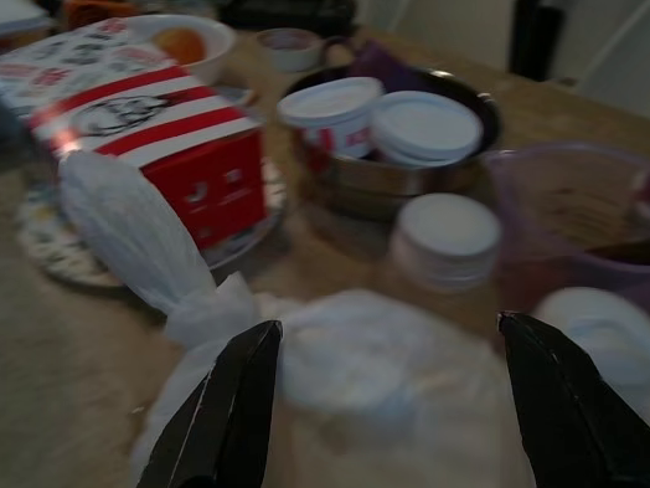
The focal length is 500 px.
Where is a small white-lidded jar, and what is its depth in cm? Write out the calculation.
Location: (422, 129)
Opposite edges: (370, 125), (482, 134)
Span in pixels = √((482 - 370)² + (134 - 125)²) = 112 px
Actual span ≈ 7.7 cm
Distance = focal length · actual span / span in pixels = 500 · 7.7 / 112 = 34.4 cm
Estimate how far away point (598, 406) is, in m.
0.077
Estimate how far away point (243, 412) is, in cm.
8.1
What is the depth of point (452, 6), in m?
0.865
